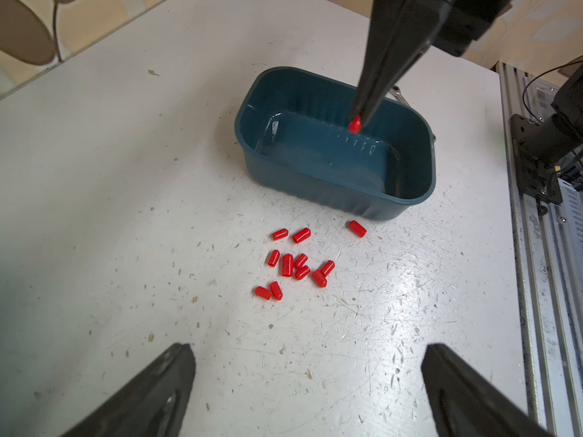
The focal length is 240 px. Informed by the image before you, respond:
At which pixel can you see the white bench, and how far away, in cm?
(112, 189), 29.6 cm

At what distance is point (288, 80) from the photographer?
1.152 feet

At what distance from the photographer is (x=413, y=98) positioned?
45.3 centimetres

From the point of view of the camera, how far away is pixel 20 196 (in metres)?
0.281

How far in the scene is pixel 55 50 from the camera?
39.0 cm

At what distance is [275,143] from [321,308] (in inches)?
8.65

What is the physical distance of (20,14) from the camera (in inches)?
13.59

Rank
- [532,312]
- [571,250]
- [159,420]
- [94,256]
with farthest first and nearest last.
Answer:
[571,250], [532,312], [94,256], [159,420]

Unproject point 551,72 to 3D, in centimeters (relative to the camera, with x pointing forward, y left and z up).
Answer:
(55.4, -64.8, 34.1)

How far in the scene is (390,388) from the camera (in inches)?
9.23

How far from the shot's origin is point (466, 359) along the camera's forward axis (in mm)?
253

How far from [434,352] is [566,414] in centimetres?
31.7

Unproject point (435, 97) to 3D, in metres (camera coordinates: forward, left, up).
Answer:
(0.466, -0.290, 0.227)

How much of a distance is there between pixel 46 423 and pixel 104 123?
0.990 feet

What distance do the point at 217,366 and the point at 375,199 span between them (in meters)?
0.223

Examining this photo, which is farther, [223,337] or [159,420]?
[223,337]

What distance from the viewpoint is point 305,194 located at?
0.306m

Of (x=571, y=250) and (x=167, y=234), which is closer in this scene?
(x=167, y=234)
